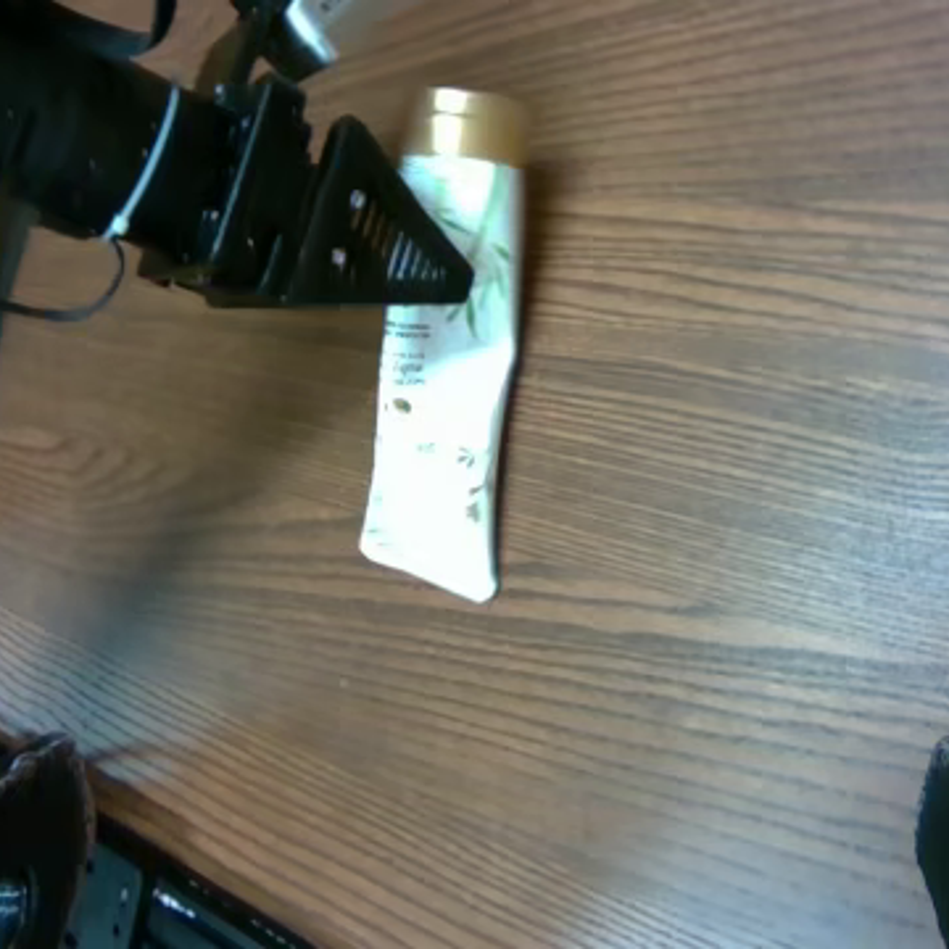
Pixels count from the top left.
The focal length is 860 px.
In the photo, the white tube @ x=446, y=351 is found to the left of the gripper.
The approach depth from the fingertips to the white tube @ x=446, y=351 is about 29 cm.
